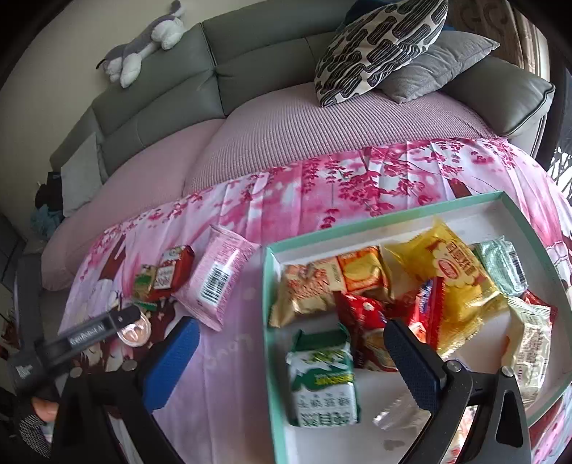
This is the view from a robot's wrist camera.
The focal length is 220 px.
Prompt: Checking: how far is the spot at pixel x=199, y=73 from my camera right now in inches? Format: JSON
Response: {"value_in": 28.8}

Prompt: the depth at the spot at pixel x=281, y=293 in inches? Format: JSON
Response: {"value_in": 6.8}

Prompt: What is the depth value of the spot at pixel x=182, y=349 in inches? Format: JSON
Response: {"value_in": 3.3}

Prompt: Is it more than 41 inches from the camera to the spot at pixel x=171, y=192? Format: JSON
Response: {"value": false}

